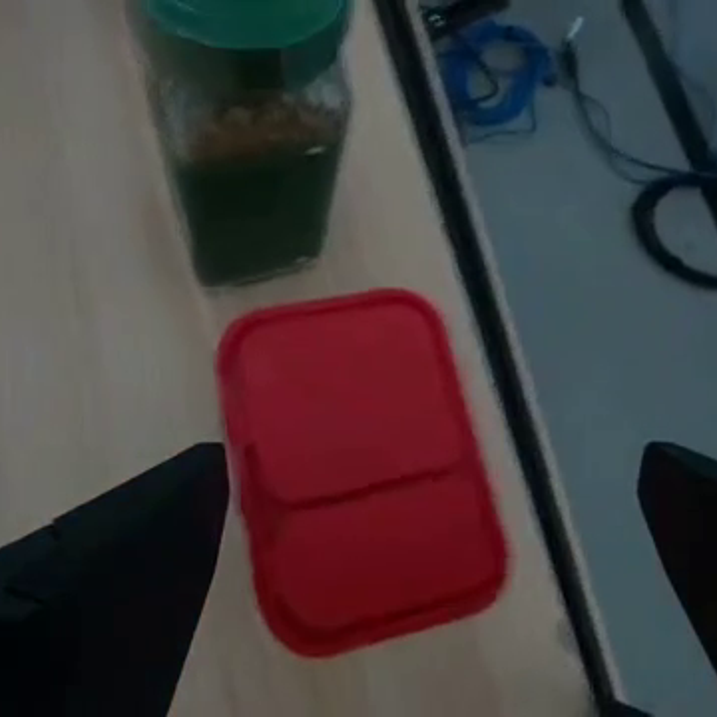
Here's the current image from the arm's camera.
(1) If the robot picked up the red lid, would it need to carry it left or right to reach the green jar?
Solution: left
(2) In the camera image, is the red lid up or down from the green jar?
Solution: down
